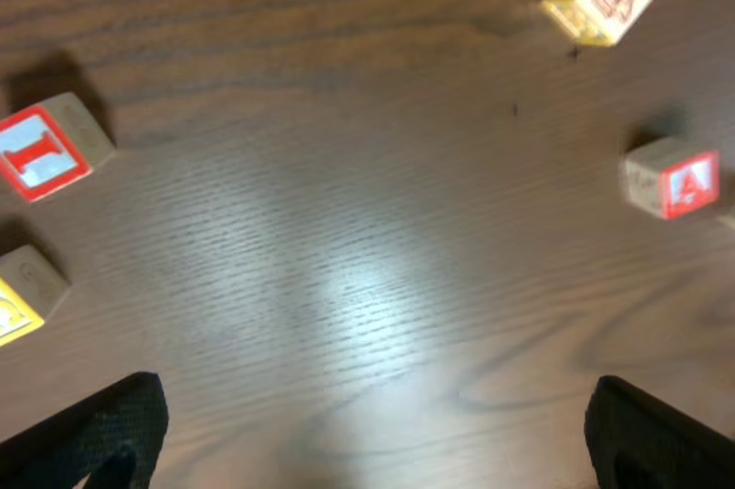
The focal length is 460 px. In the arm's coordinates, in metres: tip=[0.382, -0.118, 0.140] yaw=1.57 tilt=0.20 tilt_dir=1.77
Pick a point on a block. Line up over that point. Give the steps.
Block: pixel (47, 147)
Where the gripper would land: (312, 183)
Error right in the image ≈ -0.101 m
Error up in the image ≈ 0.030 m
Image right, in the arm's axes = (cos(yaw), sin(yaw)) = (cos(1.57), sin(1.57)) = (0.001, 1.000)
Image up, in the arm's axes = (-sin(yaw), cos(yaw)) = (-1.000, 0.001)
Move = error right * image right + error up * image up = -0.101 * (0.001, 1.000) + 0.030 * (-1.000, 0.001) = (-0.030, -0.101) m
New position = tip + move = (0.382, -0.118) + (-0.030, -0.101) = (0.352, -0.219) m
Distance to move = sqrt((-0.030)^2 + (-0.101)^2) = 0.105 m
Lined up before moving (within 0.02 m)? 0.105 >= 0.02, so no
